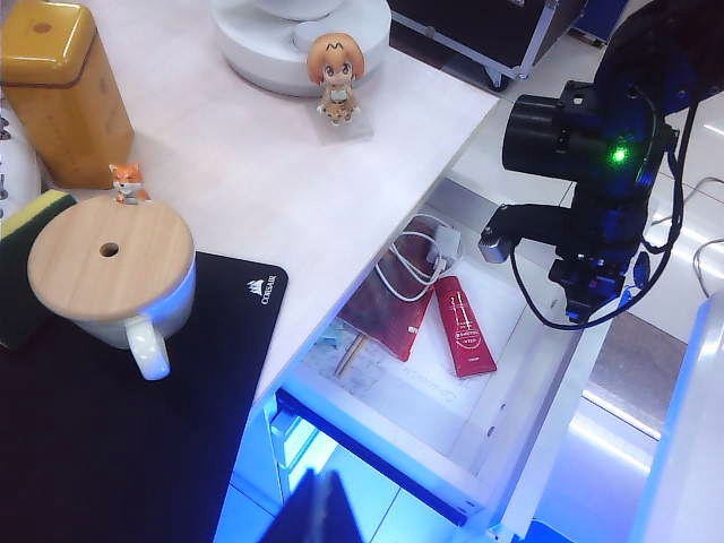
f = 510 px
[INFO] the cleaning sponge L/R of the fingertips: Left
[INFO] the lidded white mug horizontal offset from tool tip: Left: 16.5cm
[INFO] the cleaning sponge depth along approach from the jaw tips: 25.6cm
